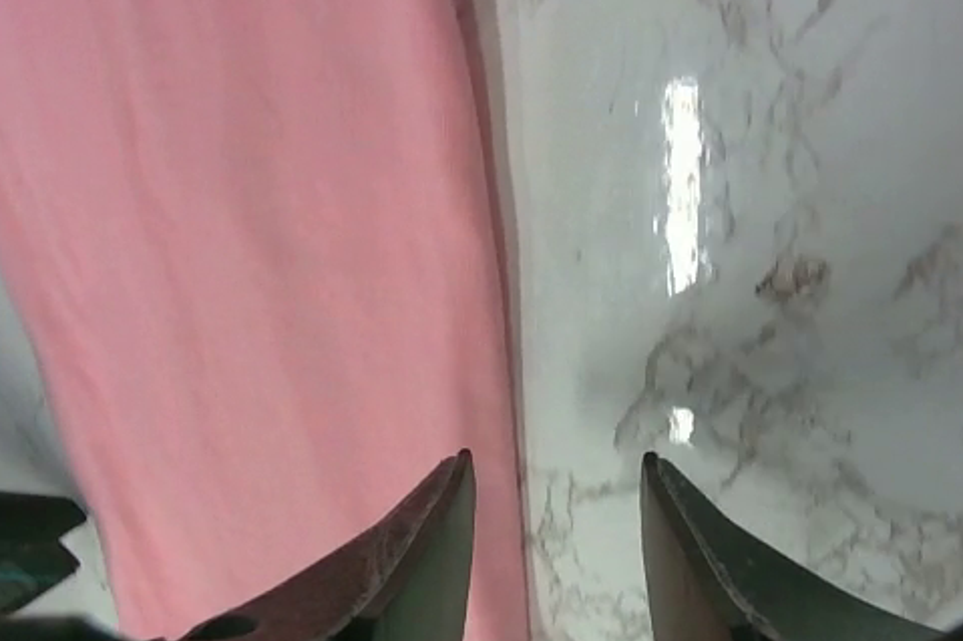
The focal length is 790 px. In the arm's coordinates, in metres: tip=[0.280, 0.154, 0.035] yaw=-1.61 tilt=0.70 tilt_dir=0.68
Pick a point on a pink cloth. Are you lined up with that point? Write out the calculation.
Pink cloth: at (204, 85)
Spot straight below the gripper: (608, 431)
Offset right in the image ~ -0.108 m
Offset up in the image ~ 0.070 m
Image right, in the arm's axes = (cos(yaw), sin(yaw)) = (cos(-1.61), sin(-1.61)) = (-0.039, -0.999)
Image up, in the arm's axes = (-sin(yaw), cos(yaw)) = (0.999, -0.039)
Move = offset right * image right + offset up * image up = -0.108 * (-0.039, -0.999) + 0.070 * (0.999, -0.039) = (0.074, 0.105) m
Goal = tip + move = (0.280, 0.154) + (0.074, 0.105) = (0.354, 0.259) m
Distance to move = sqrt(0.074**2 + 0.105**2) = 0.128 m
Lined up (within 0.02 m)? 0.128 >= 0.02, so no
